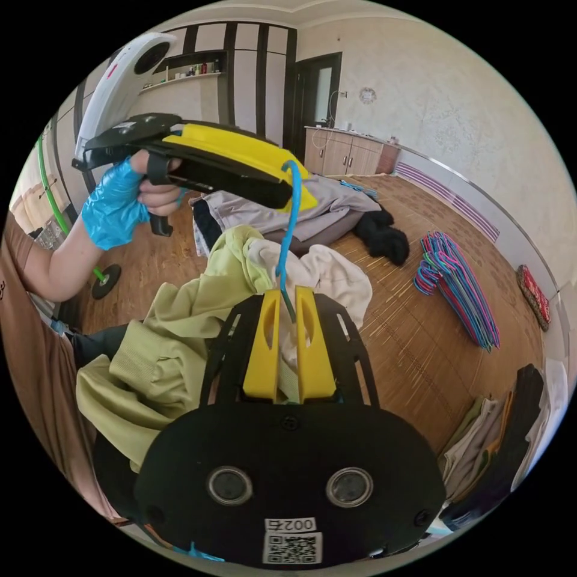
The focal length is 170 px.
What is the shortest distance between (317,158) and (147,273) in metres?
2.902

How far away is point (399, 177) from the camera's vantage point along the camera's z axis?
1741 millimetres

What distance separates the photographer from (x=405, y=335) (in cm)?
40.7

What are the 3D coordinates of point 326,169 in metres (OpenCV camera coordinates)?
(0.566, -1.930, 2.229)

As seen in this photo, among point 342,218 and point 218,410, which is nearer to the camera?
point 218,410

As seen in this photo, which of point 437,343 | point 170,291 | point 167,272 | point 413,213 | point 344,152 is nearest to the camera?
point 170,291

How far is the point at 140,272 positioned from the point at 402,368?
2254mm

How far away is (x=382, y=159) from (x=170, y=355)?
2588 millimetres

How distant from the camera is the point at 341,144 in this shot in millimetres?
1757

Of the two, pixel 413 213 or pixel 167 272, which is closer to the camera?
pixel 413 213

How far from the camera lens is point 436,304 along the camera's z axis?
48.1cm

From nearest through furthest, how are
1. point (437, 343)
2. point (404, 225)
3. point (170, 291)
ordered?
point (170, 291) < point (437, 343) < point (404, 225)

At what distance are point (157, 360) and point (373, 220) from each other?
835mm

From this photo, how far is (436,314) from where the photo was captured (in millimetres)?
457

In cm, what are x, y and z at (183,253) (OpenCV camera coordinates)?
(-115.8, -40.1, 158.4)

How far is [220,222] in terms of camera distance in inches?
24.81

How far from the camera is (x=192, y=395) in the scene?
221 millimetres

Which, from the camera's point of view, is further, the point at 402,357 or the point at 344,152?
the point at 344,152

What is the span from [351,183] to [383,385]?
4.791 feet

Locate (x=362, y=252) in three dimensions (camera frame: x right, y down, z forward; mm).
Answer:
(276, -147, 604)

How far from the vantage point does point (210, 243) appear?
61.4 cm

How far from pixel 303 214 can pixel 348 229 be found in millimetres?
197

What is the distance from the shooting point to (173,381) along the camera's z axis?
22.4 cm
